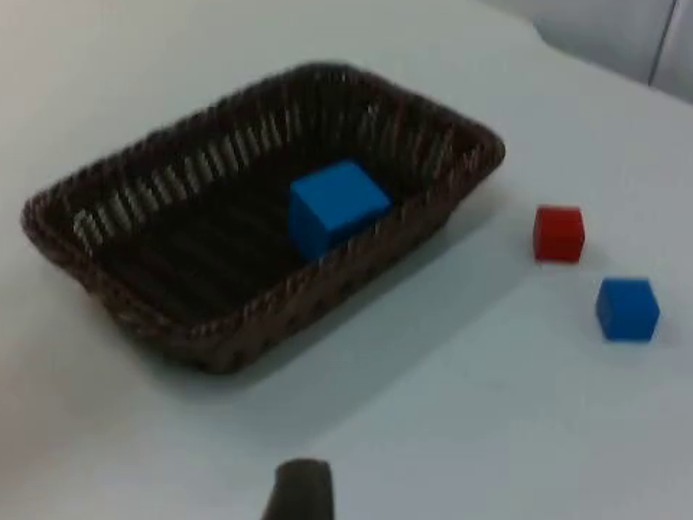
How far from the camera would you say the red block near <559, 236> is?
Roughly 0.596 metres.
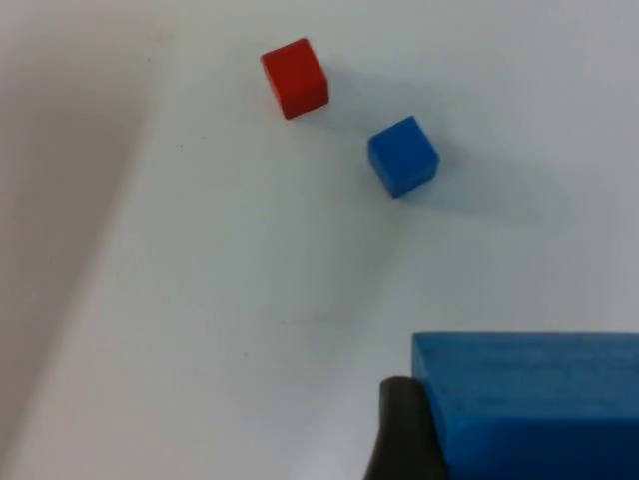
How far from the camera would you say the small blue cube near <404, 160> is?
Roughly 0.332 metres.
